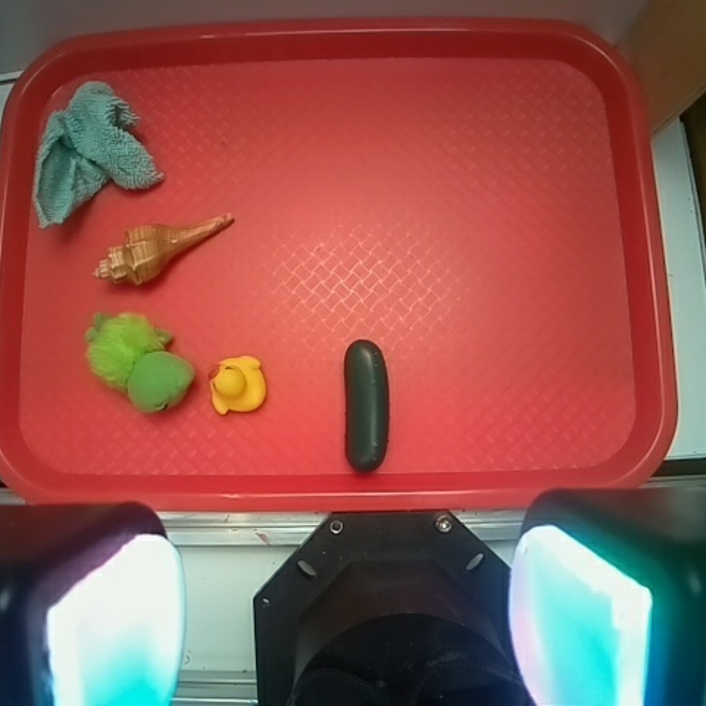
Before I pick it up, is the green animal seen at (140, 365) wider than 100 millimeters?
No.
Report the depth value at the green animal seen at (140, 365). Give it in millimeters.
265 millimeters from the camera.
